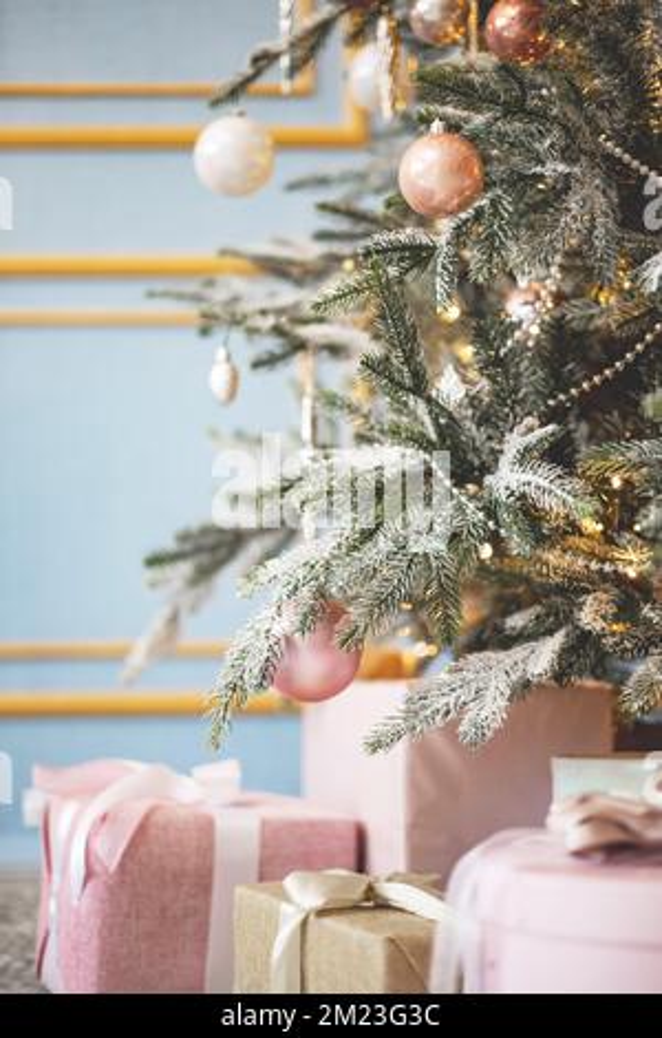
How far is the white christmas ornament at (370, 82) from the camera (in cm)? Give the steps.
Edge pixels: (373, 42), (373, 114)
Actual size ≈ 7.9 cm
Apparent size = 114 − 42 = 72 px
Focal length ≈ 2540 px
Depth = focal length × actual size ÷ apparent size = 2540 × 7.9 ÷ 72 = 278.7 cm
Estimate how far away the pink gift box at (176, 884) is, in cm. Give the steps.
Edge pixels: (41, 861), (359, 861)
Actual size ≈ 29.8 cm
Apparent size = 359 − 41 = 318 px
Depth = focal length × actual size ÷ apparent size = 2540 × 29.8 ÷ 318 = 238.0 cm
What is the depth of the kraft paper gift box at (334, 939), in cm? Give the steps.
Edge pixels: (233, 930), (434, 931)
Actual size ≈ 16.1 cm
Apparent size = √((434 − 233)² + (931 − 930)²) = 201 px
Depth = focal length × actual size ÷ apparent size = 2540 × 16.1 ÷ 201 = 203.5 cm
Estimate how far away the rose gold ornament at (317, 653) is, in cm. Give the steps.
Edge pixels: (274, 673), (343, 618)
Actual size ≈ 7.6 cm
Apparent size = √((343 − 274)² + (673 − 618)²) = 88 px
Depth = focal length × actual size ÷ apparent size = 2540 × 7.6 ÷ 88 = 219.4 cm
